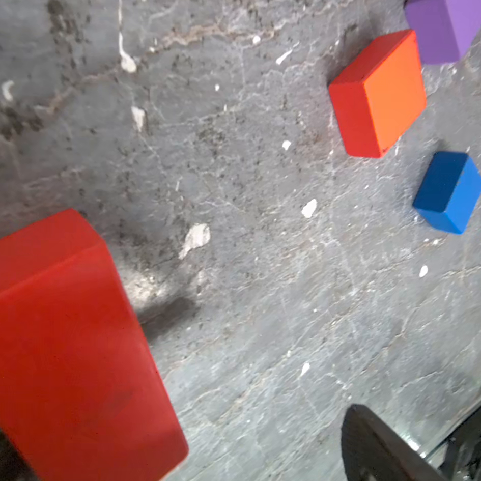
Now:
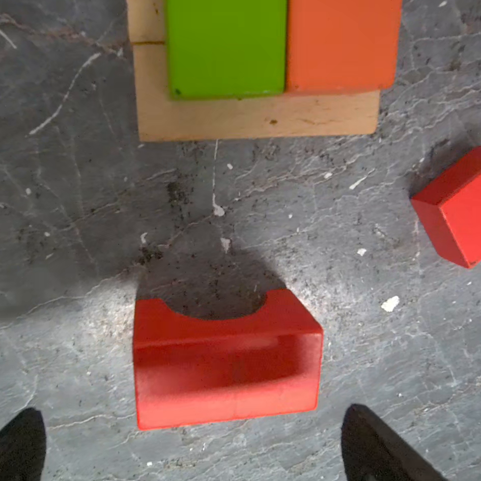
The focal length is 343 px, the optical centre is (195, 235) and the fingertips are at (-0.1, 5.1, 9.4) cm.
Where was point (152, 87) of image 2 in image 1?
out of view
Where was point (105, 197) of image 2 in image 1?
out of view
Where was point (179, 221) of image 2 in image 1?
[69, 69]
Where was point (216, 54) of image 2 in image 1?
out of view
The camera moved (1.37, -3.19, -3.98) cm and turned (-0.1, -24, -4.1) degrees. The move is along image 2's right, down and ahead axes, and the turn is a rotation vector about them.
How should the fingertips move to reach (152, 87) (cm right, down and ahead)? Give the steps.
In image 1: out of view, so can't triangulate
Depth by eye ~ 9.7 cm
Right of the camera ~ -1.2 cm
Down from the camera ~ -3.9 cm
Offset = (right, down, depth) - fingertips = (-1.2, -3.9, 9.7) - (-0.1, 5.1, 9.4) = (-1.1, -9.0, 0.3) cm
Would the fingertips close on that exact spot? no
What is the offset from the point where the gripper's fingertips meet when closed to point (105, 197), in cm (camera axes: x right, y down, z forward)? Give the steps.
In image 1: out of view, so can't triangulate
Depth by eye ~ 11.8 cm
Right of the camera = (x - centre x) * depth / focal length = (105 - 195) * 11.8 / 343 = -3.1 cm
Down from the camera = (y - centre y) * depth / focal length = (197 - 235) * 11.8 / 343 = -1.3 cm
Offset = (right, down, depth) - fingertips = (-3.1, -1.3, 11.8) - (-0.1, 5.1, 9.4) = (-3.0, -6.4, 2.4) cm
Would the fingertips close on that exact spot? no
